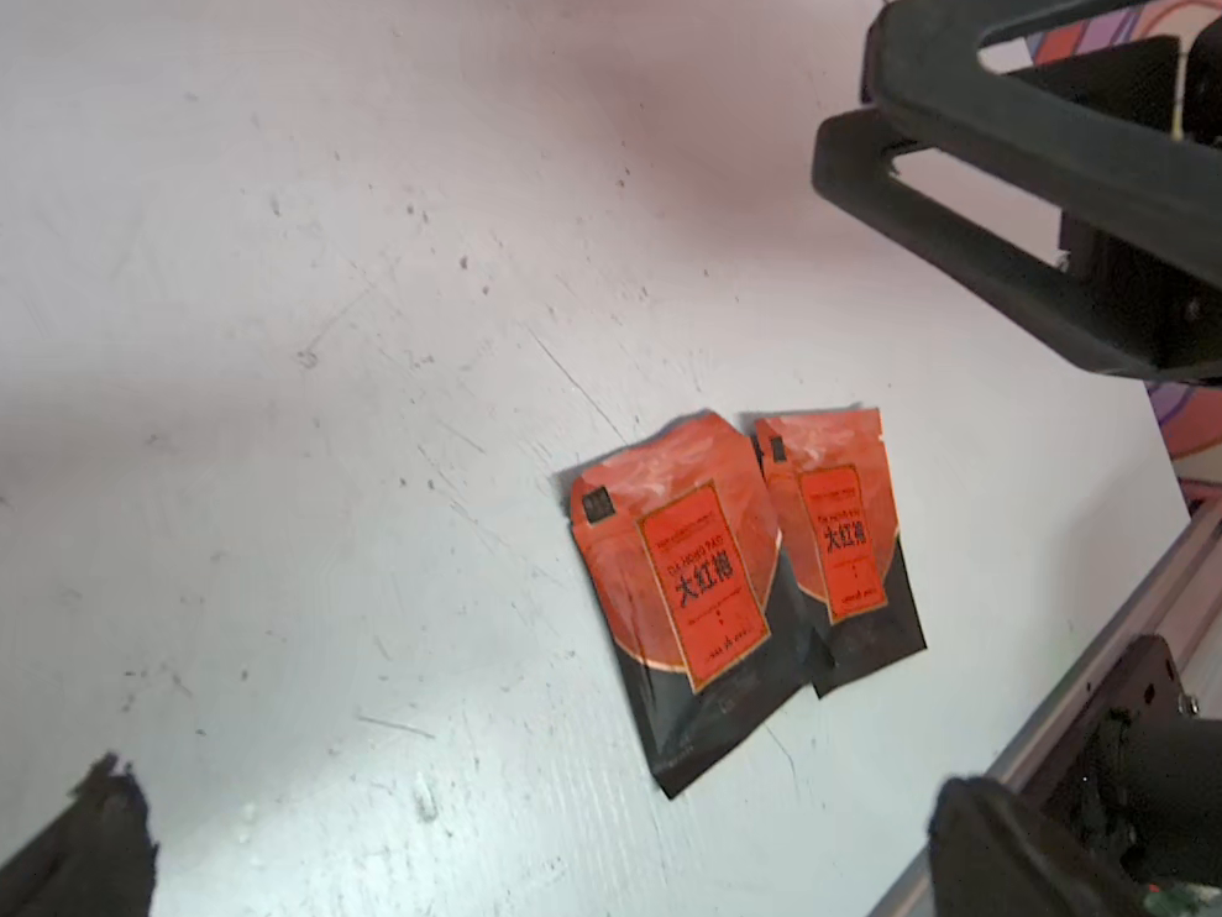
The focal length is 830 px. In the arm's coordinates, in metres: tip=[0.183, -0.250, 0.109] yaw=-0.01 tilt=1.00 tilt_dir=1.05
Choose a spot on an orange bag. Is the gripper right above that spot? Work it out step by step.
Orange bag: at (672, 519)
Where the gripper would land: (247, 765)
Gap right in the image: about 0.120 m
Gap up in the image: about 0.059 m
Image right, in the arm's axes = (cos(yaw), sin(yaw)) = (cos(-0.01), sin(-0.01)) = (1.000, -0.010)
Image up, in the arm's axes = (-sin(yaw), cos(yaw)) = (0.010, 1.000)
Move = gap right * image right + gap up * image up = 0.120 * (1.000, -0.010) + 0.059 * (0.010, 1.000) = (0.121, 0.058) m
Goal = tip + move = (0.183, -0.250) + (0.121, 0.058) = (0.304, -0.192) m
Length of the move = sqrt(0.121^2 + 0.058^2) = 0.134 m
Lined up (within 0.02 m)? 0.134 >= 0.02, so no
